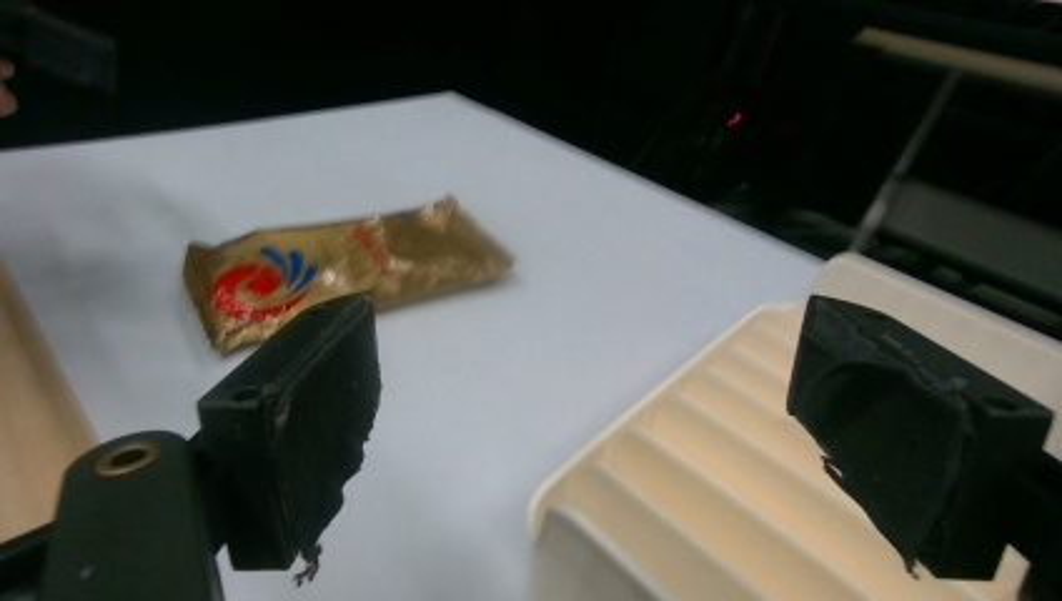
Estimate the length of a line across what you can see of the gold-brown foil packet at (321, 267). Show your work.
Actual span ≈ 18.6 cm
Edges: (195, 302), (478, 225)
Apparent span = √((478 - 195)² + (302 - 225)²) = 293 px
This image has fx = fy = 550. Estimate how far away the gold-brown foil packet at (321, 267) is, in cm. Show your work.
Depth = focal length × actual span / apparent span = 550 × 18.6 / 293 = 34.9 cm
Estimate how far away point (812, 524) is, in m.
0.200
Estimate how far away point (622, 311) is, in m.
0.381
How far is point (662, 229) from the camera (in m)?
0.497
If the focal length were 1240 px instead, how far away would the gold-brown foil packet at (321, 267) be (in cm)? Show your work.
Depth = focal length × actual span / apparent span = 1240 × 18.6 / 293 = 78.7 cm
